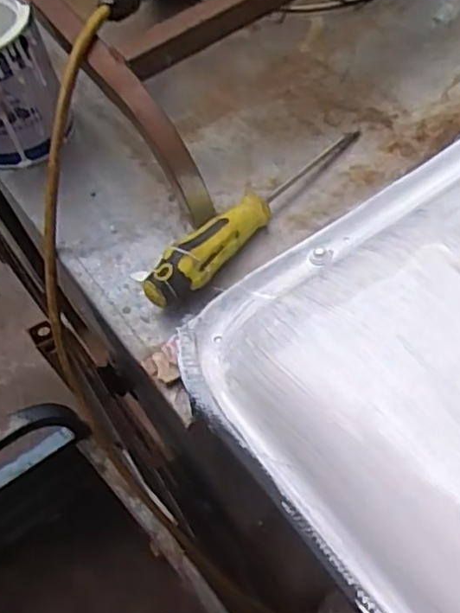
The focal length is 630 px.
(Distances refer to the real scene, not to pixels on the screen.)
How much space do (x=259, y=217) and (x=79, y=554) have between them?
1.19m

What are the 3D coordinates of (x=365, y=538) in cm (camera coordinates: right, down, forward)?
(7.7, 13.2, 33.5)

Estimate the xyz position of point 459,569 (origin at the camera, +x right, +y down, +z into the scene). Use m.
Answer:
(0.120, 0.136, 0.298)

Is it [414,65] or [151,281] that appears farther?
[414,65]

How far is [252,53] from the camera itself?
0.62 meters

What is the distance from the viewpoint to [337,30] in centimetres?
61.6

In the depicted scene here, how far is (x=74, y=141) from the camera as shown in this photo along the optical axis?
57.1 centimetres

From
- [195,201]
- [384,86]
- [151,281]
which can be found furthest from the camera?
[384,86]

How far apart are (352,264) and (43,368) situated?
1888 mm

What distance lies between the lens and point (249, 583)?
116.4cm

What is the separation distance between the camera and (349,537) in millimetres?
341

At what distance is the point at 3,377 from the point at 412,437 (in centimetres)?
202.7

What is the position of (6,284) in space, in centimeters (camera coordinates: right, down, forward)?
(-76.9, -5.5, 236.2)

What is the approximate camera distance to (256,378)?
0.39 m

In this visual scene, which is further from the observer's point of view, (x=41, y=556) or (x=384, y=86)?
(x=41, y=556)

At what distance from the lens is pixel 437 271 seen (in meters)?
0.38

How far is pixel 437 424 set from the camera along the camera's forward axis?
1.083 ft

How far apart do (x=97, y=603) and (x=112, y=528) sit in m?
0.19

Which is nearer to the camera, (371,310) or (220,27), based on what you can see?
(371,310)

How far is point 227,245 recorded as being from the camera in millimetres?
463

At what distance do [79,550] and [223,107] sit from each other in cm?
116.2

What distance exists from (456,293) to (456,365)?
47mm

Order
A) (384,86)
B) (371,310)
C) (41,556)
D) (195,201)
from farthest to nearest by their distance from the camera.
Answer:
(41,556), (384,86), (195,201), (371,310)
